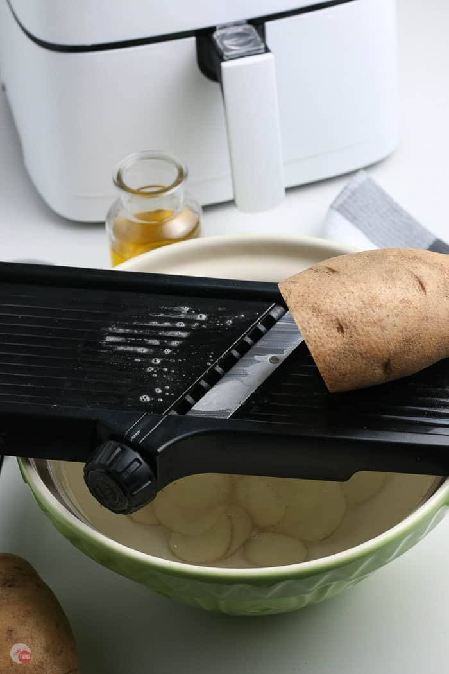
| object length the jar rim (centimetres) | 5 |
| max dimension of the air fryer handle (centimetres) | 13 |
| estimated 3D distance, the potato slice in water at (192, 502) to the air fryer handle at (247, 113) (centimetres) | 27 |
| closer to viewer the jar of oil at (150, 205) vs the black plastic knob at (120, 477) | black plastic knob |
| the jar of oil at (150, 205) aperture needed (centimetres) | 6 |
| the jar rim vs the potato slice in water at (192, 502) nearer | potato slice in water |
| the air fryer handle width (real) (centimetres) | 4 |
